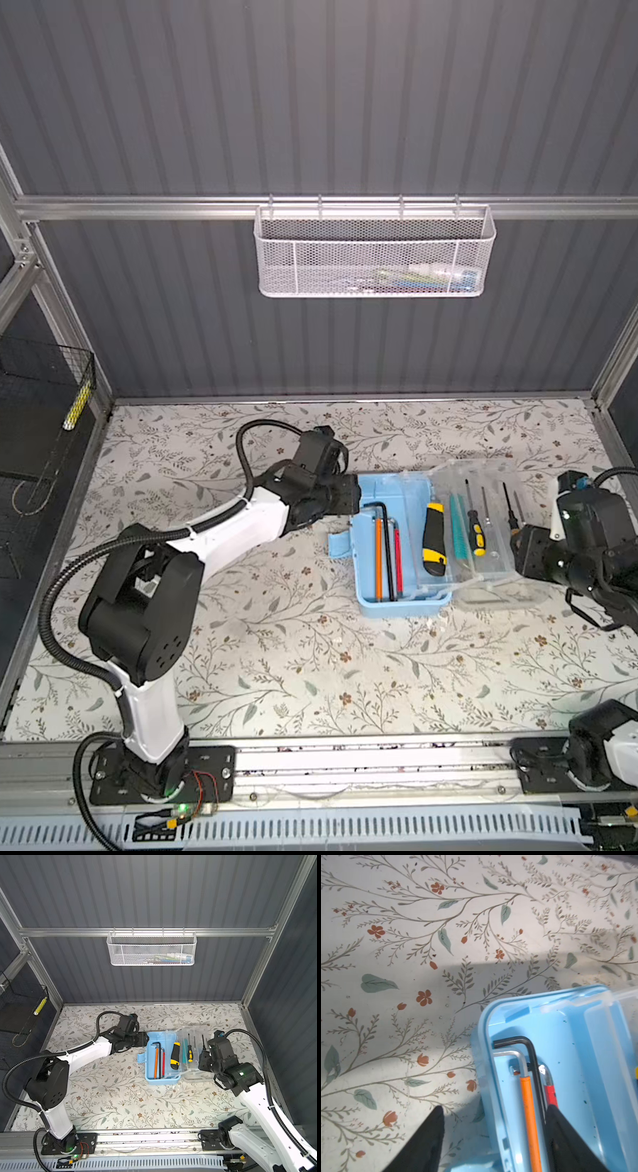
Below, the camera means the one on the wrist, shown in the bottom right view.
sideways move needed to align with the blue box @ x=564, y=1030, in centimetres?
9.8 centimeters right
